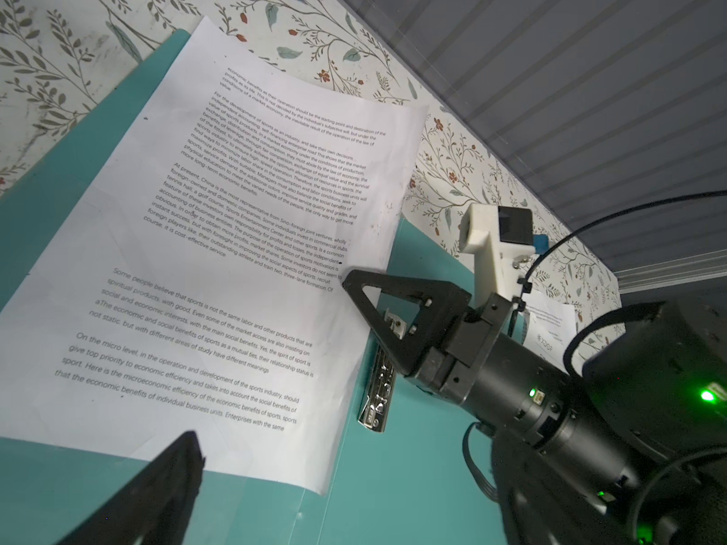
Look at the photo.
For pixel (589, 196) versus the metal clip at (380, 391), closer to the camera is the metal clip at (380, 391).
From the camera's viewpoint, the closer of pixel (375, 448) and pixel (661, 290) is pixel (375, 448).
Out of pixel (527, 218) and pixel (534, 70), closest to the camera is pixel (527, 218).
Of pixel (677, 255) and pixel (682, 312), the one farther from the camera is pixel (677, 255).
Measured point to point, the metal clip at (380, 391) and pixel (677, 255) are 81 centimetres apart.
